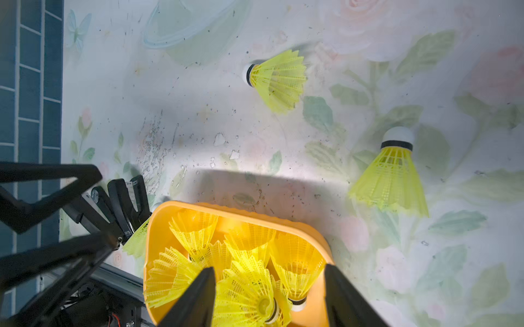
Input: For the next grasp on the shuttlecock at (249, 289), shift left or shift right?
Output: Left.
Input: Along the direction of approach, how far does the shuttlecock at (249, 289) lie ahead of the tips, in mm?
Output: 67 mm.
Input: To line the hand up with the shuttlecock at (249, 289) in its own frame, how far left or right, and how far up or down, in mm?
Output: Left by 17 mm, down by 119 mm.
